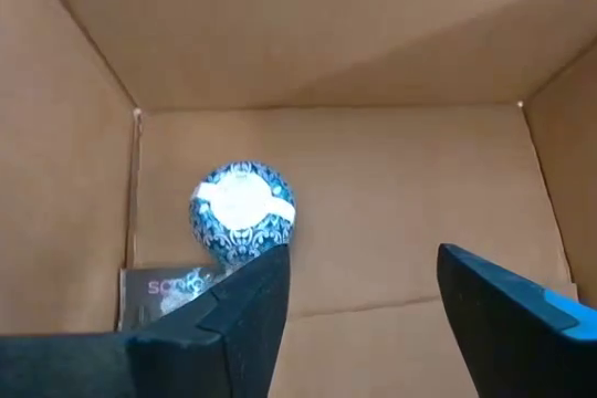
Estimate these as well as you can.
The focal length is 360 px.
Rotate this image 180 degrees: would the blue-and-white patterned ball at (242,212) then appear lower than the dark printed packet at (161,297)?
A: no
B: yes
Answer: B
If y coordinates were measured upward from the bottom edge of the photo, which of the blue-and-white patterned ball at (242,212) or the dark printed packet at (161,297) would have the smaller y?
A: the blue-and-white patterned ball
B: the dark printed packet
Answer: B
Should a hand pushing the dark printed packet at (161,297) toward the gripper rest on its right side, camera's view?
A: no
B: yes
Answer: A
